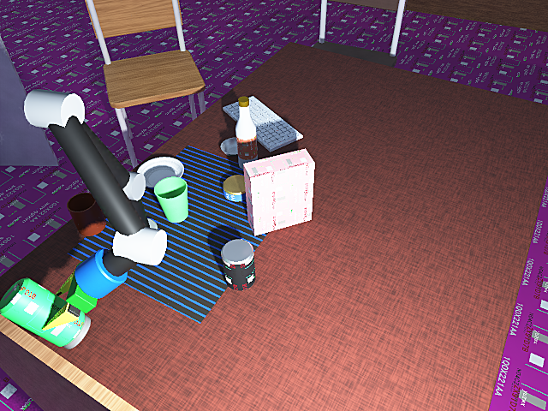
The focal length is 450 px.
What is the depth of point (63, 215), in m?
2.149
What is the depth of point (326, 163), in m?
1.397
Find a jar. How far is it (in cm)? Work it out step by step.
Position in the image: (39, 311)
Endpoints: (7, 291), (83, 338)
Span in the image = sqrt((83 - 7)^2 + (338 - 291)^2) = 89 px
True span ≈ 16.3 cm
Distance = focal length * true span / span in the image = 450 * 16.3 / 89 = 82.4 cm
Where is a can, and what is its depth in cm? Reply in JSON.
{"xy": [238, 265], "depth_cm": 99.4}
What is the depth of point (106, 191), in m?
0.776
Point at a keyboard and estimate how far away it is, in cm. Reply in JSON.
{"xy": [266, 125], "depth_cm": 151.9}
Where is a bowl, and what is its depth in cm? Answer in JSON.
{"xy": [160, 169], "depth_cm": 138.2}
